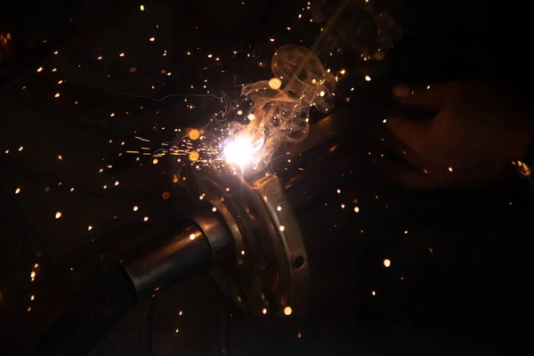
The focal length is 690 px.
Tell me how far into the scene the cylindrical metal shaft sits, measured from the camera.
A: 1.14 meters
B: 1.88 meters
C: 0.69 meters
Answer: C: 0.69 meters
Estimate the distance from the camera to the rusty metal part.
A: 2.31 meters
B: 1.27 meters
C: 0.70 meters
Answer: C: 0.70 meters
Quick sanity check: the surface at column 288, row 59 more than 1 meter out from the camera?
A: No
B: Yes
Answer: A: No
